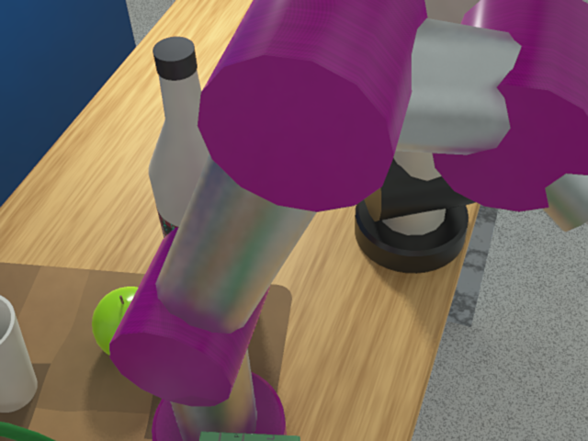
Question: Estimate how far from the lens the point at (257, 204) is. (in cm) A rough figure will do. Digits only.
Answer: 38

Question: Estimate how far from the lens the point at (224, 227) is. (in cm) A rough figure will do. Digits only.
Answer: 41

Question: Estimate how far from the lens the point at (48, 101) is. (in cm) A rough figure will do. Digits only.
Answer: 129

